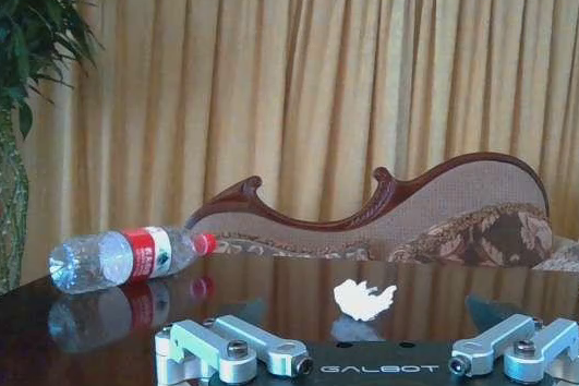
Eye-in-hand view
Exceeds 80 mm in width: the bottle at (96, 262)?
No
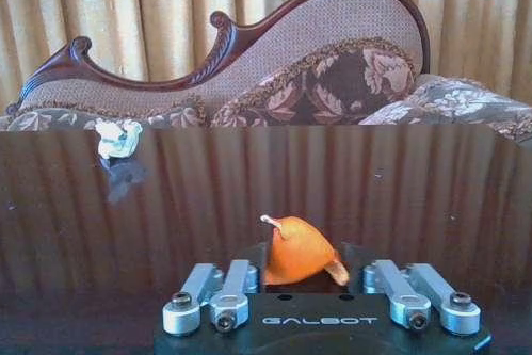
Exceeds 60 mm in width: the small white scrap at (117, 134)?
No
